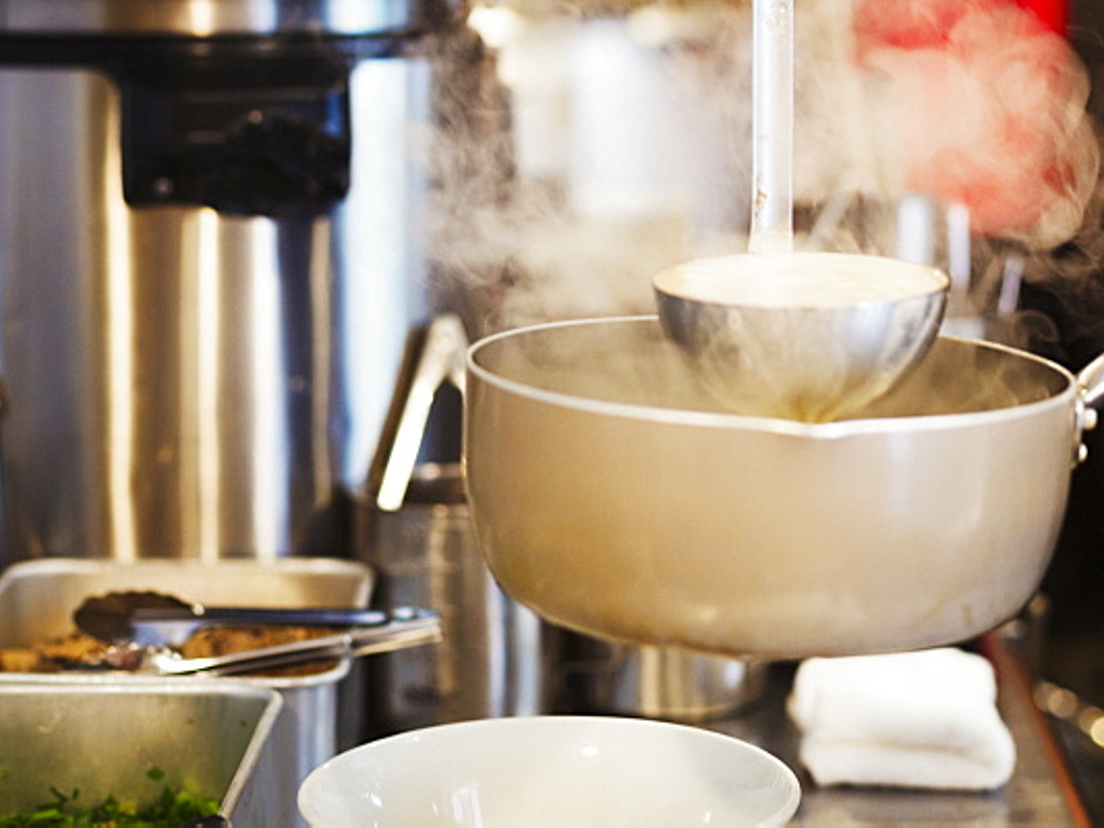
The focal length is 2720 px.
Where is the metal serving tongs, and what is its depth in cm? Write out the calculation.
Position in the image: (286, 651)
Edge pixels: (117, 667), (444, 630)
Span in the image = √((444 - 117)² + (667 - 630)²) = 329 px
True span ≈ 15.7 cm
Depth = focal length · true span / span in the image = 2720 · 15.7 / 329 = 129.8 cm
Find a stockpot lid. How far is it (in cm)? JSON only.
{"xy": [146, 1], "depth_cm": 141.4}
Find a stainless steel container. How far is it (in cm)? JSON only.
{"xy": [143, 228], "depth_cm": 141.9}
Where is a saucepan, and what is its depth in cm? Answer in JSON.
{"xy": [808, 495], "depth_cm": 97.7}
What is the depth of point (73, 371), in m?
1.424
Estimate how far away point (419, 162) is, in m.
1.479
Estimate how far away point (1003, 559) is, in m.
1.012
